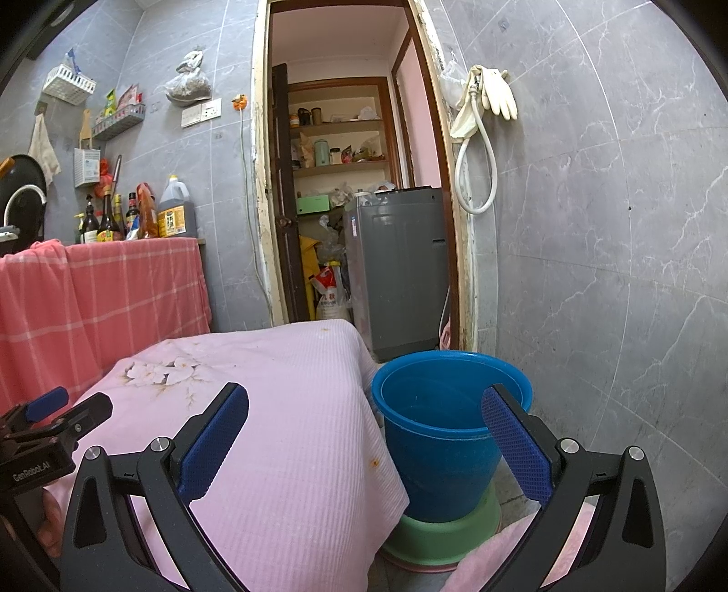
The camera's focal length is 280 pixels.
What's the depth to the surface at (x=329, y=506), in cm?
15.7
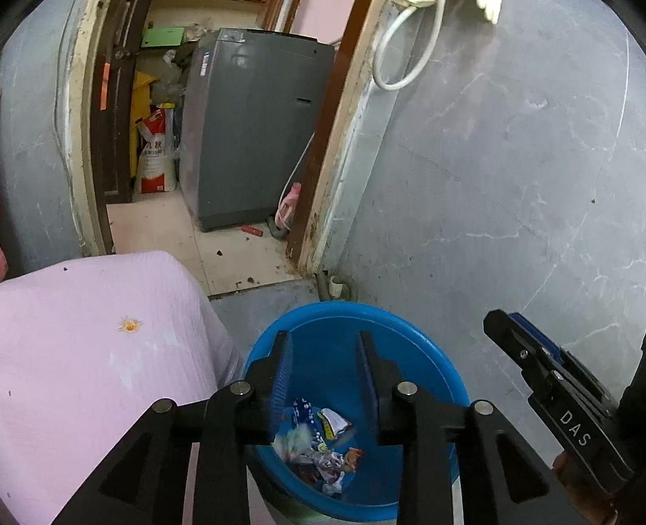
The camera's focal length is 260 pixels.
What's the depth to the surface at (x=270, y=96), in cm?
82.9
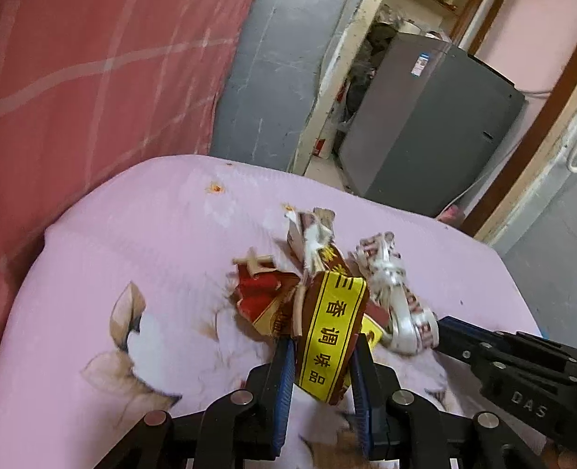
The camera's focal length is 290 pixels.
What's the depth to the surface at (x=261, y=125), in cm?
64.0
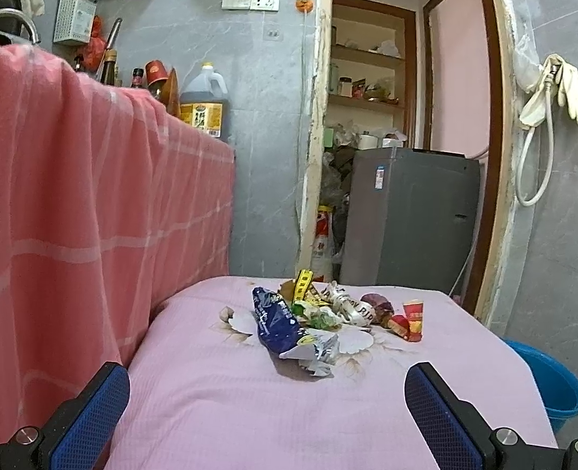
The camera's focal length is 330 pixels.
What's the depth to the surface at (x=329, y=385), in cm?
26.7
